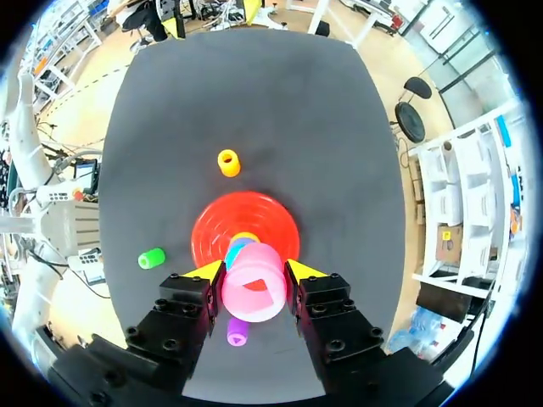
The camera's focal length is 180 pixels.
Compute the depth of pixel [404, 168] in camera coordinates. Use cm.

Depth: 110.2 centimetres.

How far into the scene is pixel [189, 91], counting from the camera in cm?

About 30.3 centimetres from the camera.

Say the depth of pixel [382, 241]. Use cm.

Looks like 29.4 centimetres.

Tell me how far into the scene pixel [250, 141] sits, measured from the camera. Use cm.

Roughly 29.8 centimetres from the viewpoint.

